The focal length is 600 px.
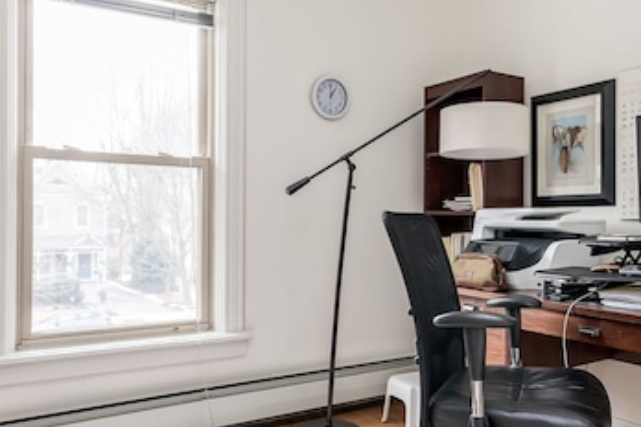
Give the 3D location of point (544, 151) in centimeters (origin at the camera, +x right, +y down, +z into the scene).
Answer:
(112, -31, 296)

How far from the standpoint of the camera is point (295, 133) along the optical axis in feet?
10.1

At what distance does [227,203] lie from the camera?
9.45ft

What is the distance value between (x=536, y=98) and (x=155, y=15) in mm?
1863

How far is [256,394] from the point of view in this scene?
2.93 meters

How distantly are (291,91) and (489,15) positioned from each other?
1215 millimetres

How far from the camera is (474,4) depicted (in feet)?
11.3

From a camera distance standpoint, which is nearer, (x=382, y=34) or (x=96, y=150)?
(x=96, y=150)

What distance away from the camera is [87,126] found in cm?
269

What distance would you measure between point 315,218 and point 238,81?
780 mm

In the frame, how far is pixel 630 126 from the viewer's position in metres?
2.55

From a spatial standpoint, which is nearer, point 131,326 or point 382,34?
point 131,326

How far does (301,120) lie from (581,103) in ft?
4.46

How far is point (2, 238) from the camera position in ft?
7.99

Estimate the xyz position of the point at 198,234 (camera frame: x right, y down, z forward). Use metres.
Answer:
(-0.58, 0.10, 2.90)

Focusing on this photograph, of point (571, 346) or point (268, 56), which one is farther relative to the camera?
point (268, 56)

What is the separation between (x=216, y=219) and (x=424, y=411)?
5.10ft

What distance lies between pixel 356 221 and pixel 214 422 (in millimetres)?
1258

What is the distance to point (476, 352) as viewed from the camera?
4.94 ft

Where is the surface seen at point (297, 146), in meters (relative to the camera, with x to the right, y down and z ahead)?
(-0.11, -0.34, 3.08)

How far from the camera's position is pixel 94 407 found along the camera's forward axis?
8.39 feet
